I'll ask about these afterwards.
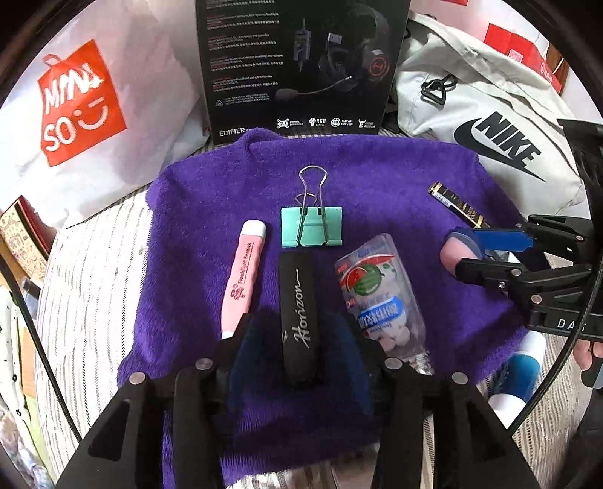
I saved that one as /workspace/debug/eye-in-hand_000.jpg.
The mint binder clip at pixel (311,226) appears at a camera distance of 15.4 centimetres.
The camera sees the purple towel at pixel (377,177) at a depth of 20.3 centimetres.
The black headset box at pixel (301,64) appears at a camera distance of 16.7 centimetres.
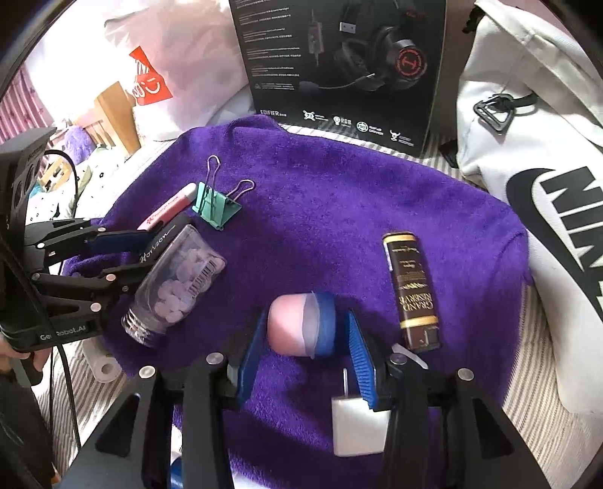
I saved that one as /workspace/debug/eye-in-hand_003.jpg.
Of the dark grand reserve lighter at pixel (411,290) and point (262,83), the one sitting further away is point (262,83).
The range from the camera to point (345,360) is 11.8 centimetres.
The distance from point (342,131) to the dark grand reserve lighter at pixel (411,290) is 18.8 centimetres.
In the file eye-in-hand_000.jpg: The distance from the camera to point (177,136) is 18.5 centimetres.
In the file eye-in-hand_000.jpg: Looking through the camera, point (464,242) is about 14.6 centimetres away.
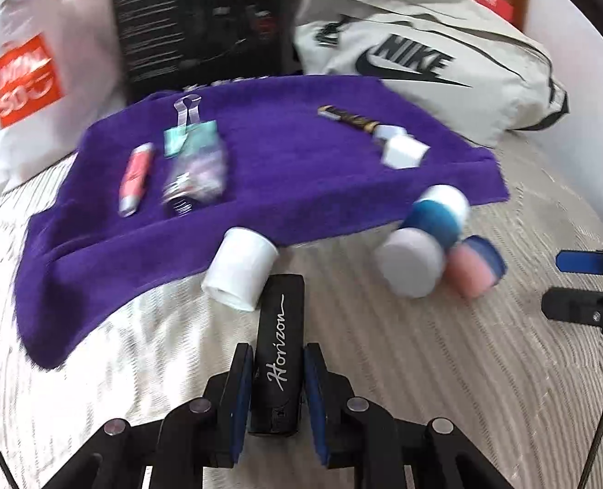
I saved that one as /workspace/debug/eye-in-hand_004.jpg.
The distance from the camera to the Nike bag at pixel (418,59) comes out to 27.0 centimetres.
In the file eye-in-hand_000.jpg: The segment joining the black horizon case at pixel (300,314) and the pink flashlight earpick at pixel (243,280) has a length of 3.8 centimetres.
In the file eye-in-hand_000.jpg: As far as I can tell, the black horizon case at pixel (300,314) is 12.5 centimetres from the camera.
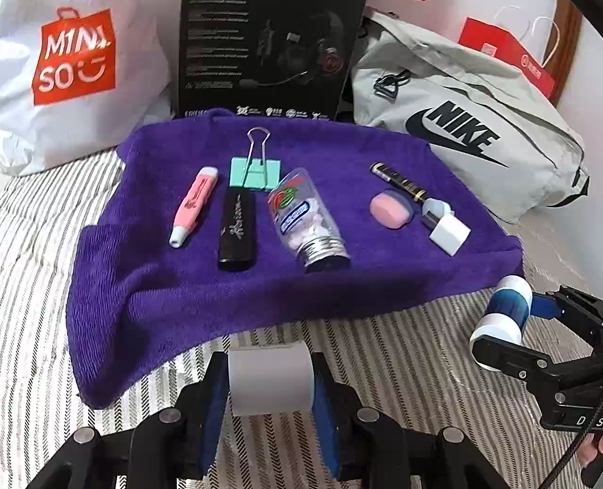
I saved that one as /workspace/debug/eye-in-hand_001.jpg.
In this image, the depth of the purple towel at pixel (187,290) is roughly 12.8 centimetres.
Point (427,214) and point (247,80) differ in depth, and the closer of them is point (427,214).
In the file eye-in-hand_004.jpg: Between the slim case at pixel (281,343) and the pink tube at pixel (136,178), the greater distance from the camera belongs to the pink tube.
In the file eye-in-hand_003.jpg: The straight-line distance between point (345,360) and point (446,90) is 24.1 centimetres.
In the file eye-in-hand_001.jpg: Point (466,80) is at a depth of 31.1 centimetres.
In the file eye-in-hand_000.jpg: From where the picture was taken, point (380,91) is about 20.5 centimetres away.
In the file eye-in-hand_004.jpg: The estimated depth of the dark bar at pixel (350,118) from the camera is 26.7 centimetres.
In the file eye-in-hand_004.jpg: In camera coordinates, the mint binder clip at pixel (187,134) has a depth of 21.9 centimetres.
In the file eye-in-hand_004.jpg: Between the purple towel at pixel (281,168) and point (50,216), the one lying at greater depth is the purple towel at pixel (281,168).
